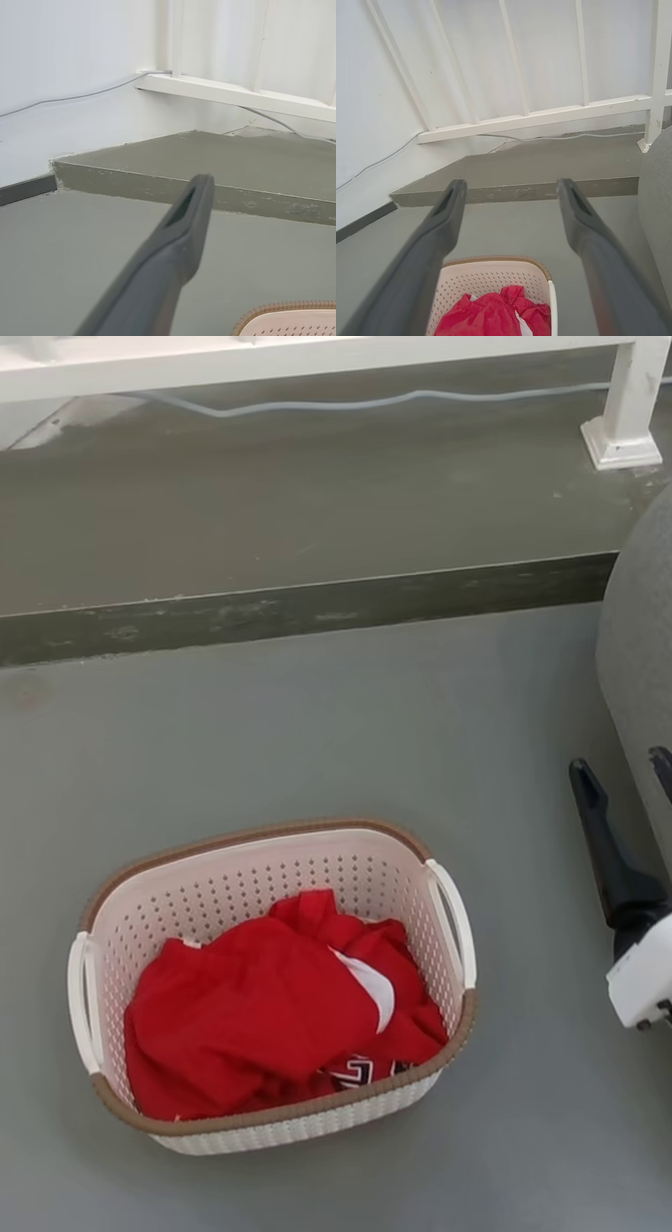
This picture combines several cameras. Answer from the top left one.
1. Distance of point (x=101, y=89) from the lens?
764 millimeters
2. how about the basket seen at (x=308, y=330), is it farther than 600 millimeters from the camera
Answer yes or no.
no
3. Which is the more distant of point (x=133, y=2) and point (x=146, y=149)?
point (x=146, y=149)
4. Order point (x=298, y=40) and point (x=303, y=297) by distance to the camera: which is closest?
point (x=303, y=297)
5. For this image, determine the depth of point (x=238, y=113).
995 millimeters
